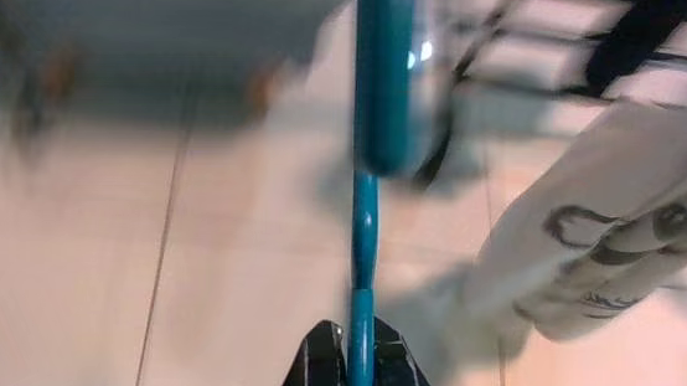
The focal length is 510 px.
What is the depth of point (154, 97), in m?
0.847
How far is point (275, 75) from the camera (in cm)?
84.3
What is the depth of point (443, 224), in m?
0.870
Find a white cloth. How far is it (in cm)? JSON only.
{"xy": [614, 219], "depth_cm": 46.5}
